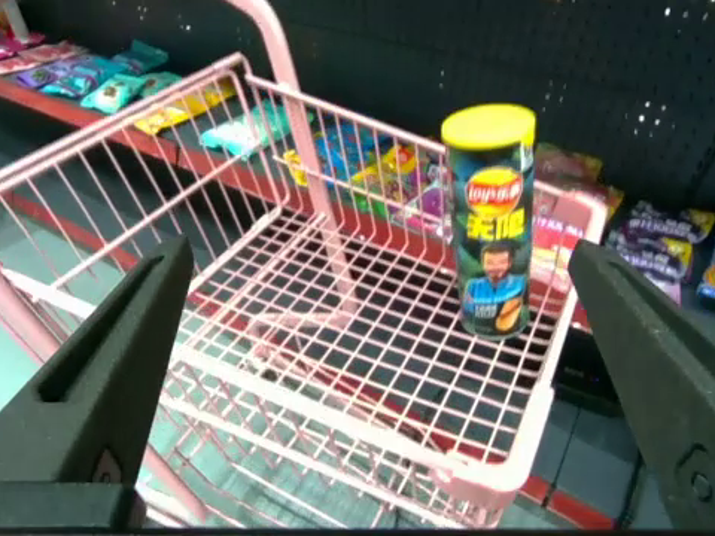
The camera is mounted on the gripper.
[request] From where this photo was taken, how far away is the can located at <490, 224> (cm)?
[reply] About 38.3 centimetres from the camera.
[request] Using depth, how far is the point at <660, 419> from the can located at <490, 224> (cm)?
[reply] About 30.4 centimetres, straight-line.
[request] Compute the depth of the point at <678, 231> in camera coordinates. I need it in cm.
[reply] It's roughly 71.0 centimetres from the lens.
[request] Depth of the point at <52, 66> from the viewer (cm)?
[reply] Roughly 124.1 centimetres.
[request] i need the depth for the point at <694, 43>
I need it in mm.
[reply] About 657 millimetres.
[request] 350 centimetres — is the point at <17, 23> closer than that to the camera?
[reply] Yes
